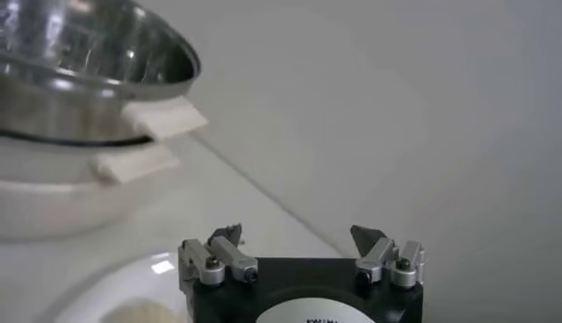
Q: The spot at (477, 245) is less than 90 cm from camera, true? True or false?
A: true
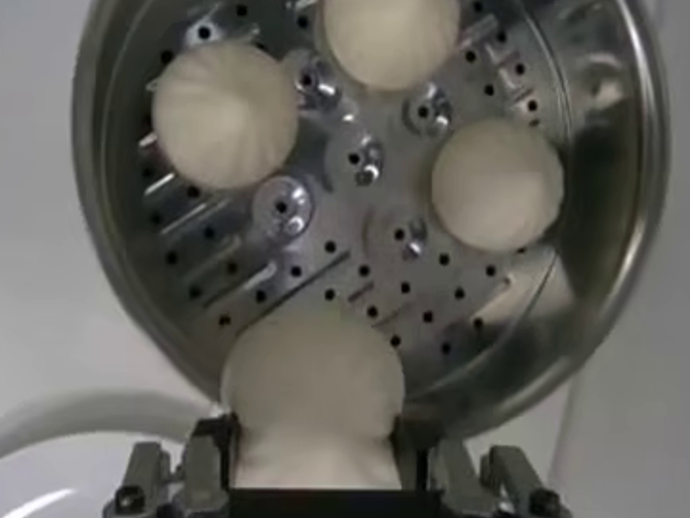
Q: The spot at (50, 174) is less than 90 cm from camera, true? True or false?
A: true
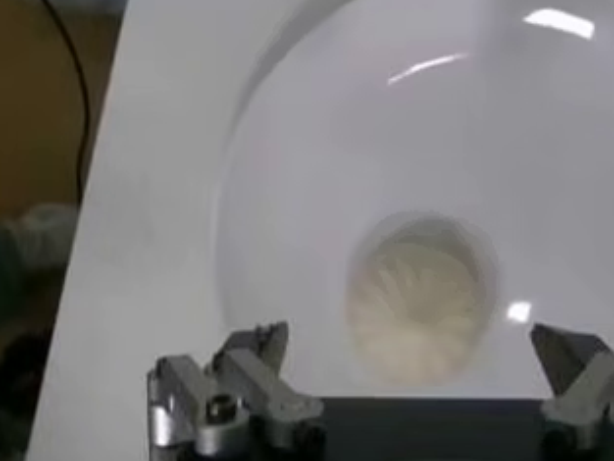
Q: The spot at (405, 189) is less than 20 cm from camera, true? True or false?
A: false
